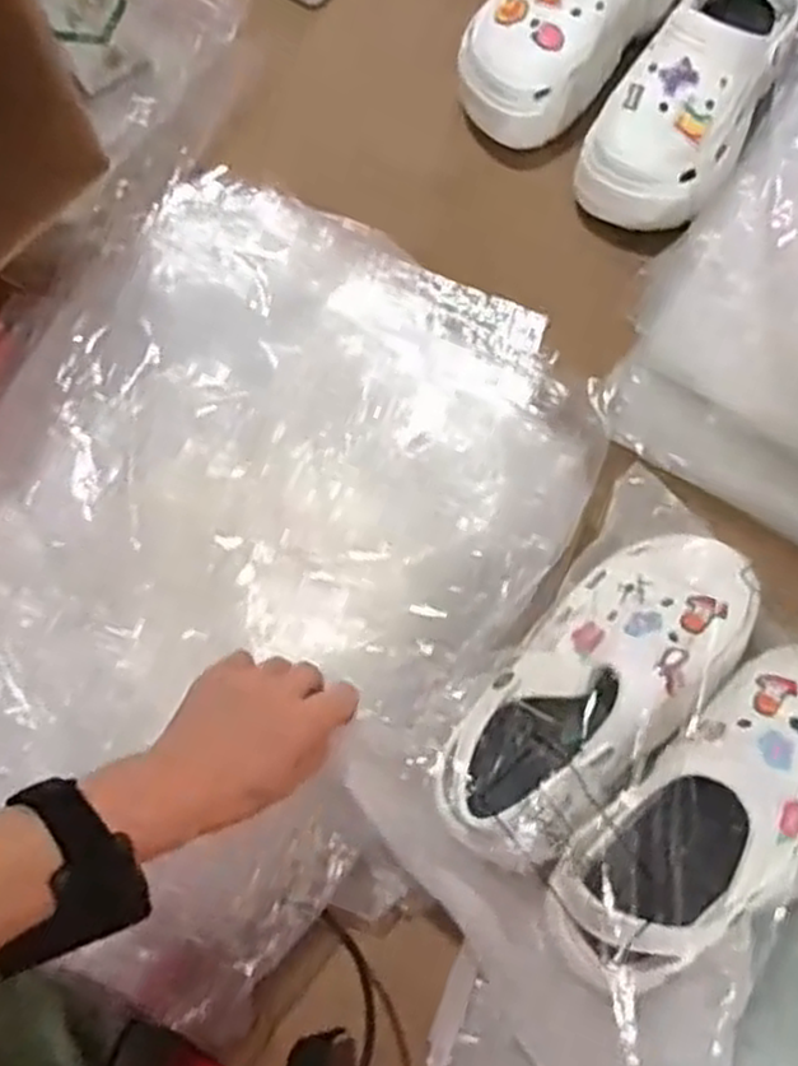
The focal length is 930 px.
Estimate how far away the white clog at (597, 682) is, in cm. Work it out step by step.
Endpoints: (732, 548), (453, 834)
Real size ≈ 24.2 cm
Size in pixels = √((732 - 453)² + (834 - 548)²) = 400 px
Distance from the camera = focal length × real size / size in pixels = 930 × 24.2 / 400 = 56.3 cm
